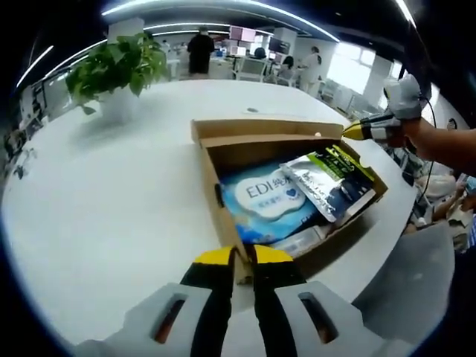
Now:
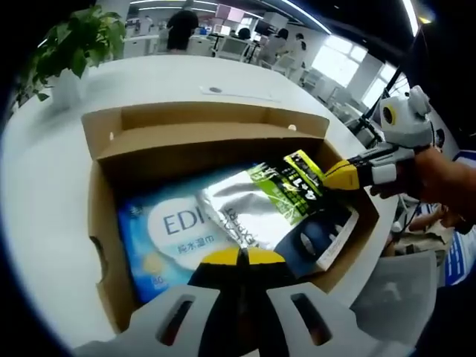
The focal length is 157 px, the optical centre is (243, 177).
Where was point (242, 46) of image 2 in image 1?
[260, 66]
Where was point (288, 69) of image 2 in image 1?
[307, 84]
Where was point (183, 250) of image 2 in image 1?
[262, 206]
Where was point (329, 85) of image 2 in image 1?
[346, 94]
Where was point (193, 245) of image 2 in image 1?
[268, 203]
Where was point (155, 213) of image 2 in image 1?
[239, 186]
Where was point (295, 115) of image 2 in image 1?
[318, 125]
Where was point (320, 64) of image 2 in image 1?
[334, 74]
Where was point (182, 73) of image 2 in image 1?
[220, 96]
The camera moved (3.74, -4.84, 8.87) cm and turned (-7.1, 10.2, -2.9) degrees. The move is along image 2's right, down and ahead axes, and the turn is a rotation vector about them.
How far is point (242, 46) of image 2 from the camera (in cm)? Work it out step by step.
In image 1: (260, 66)
Lens distortion: too large to triangulate
Estimated depth ~ 184.7 cm
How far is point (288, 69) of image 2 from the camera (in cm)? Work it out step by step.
In image 1: (307, 84)
Lens distortion: too large to triangulate
Estimated depth ~ 269.2 cm
